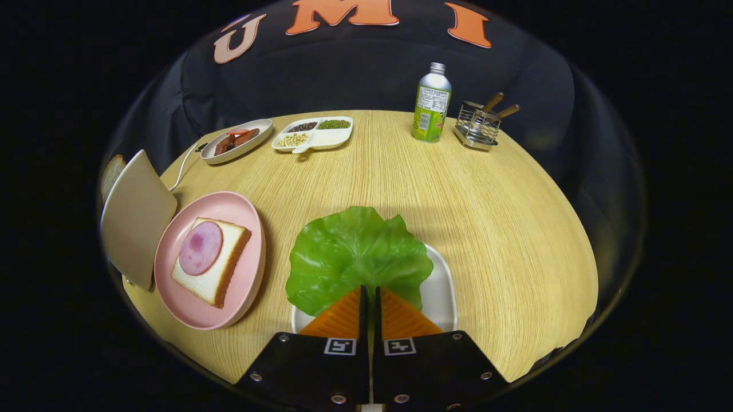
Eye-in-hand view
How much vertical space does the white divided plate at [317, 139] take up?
1.8 centimeters
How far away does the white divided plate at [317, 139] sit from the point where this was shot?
32.5 centimeters
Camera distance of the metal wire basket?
31.8 centimeters
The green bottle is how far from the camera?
24.9 centimeters
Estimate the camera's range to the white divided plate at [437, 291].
14.6 centimeters
